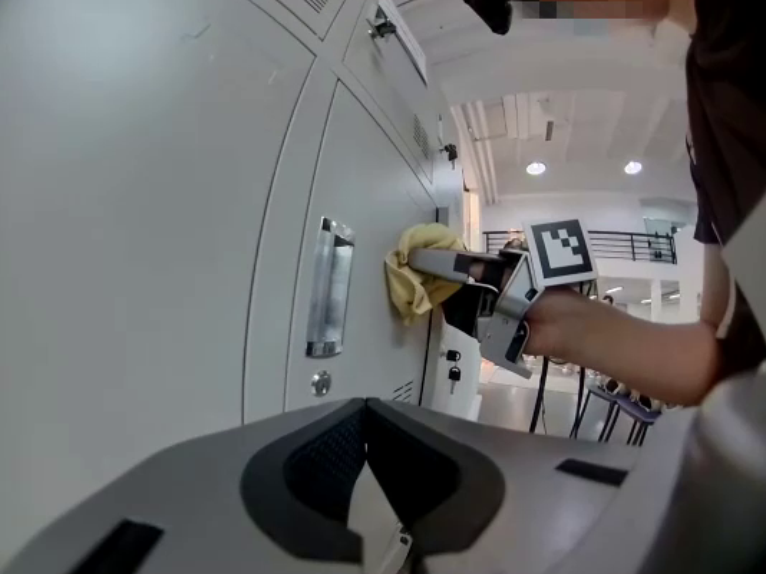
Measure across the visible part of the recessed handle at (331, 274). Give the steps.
Actual span: about 10.9 cm
Edges: (322, 357), (337, 223)
Span in the image = sqrt((337 - 322)^2 + (357 - 223)^2) = 135 px
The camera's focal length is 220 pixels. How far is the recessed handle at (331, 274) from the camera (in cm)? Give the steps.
Depth = focal length * actual span / span in the image = 220 * 10.9 / 135 = 17.8 cm
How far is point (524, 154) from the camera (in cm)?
359.2
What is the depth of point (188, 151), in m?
0.079
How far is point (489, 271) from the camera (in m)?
0.196
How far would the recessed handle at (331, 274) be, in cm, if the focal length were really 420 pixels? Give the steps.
Depth = focal length * actual span / span in the image = 420 * 10.9 / 135 = 33.9 cm
